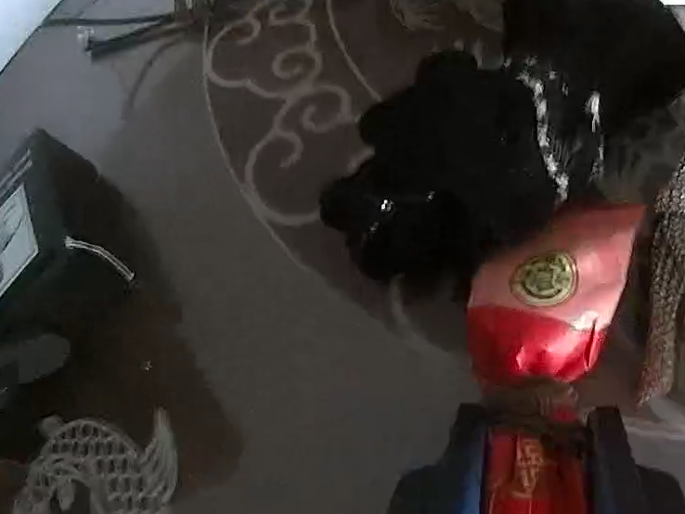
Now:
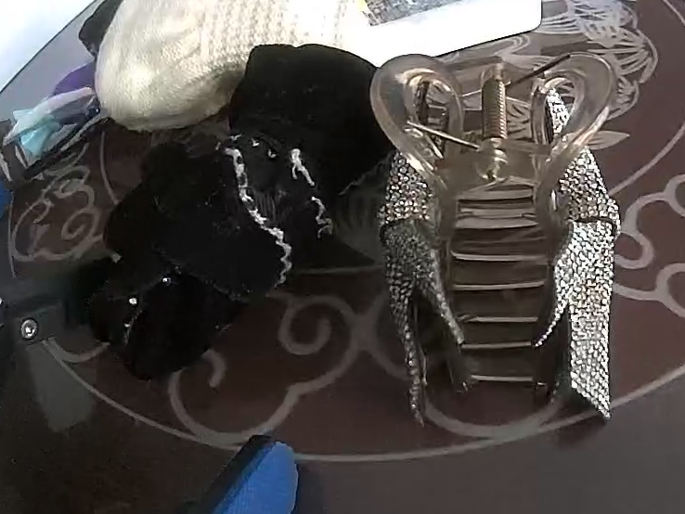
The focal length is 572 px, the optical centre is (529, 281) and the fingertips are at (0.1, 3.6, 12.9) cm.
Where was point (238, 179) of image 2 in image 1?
[537, 119]
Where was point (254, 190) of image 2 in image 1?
[552, 135]
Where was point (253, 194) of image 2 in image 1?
[551, 140]
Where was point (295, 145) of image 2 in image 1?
[594, 88]
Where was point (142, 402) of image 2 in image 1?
[354, 289]
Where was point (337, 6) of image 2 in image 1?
out of view
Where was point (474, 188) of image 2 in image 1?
out of view
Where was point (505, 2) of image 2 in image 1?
out of view
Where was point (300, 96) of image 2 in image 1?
[606, 38]
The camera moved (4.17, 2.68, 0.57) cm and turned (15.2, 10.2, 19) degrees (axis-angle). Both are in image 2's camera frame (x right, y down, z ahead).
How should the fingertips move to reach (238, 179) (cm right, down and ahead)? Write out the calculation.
Match in image 1: (537, 119)
Lens distortion: too large to triangulate
Depth ≈ 12.0 cm
Right of the camera ≈ -6.8 cm
Down from the camera ≈ -2.4 cm
Offset = (right, down, depth) − fingertips = (-6.8, -2.4, 12.0) − (0.1, 3.6, 12.9) = (-6.9, -6.0, -0.9) cm
Between the fingers? no
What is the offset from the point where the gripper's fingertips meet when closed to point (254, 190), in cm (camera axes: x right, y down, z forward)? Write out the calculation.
Match in image 1: (552, 135)
Lens distortion: too large to triangulate
Depth ≈ 12.3 cm
Right of the camera ≈ -6.5 cm
Down from the camera ≈ -2.1 cm
Offset = (right, down, depth) − fingertips = (-6.5, -2.1, 12.3) − (0.1, 3.6, 12.9) = (-6.6, -5.7, -0.6) cm
Between the fingers? no
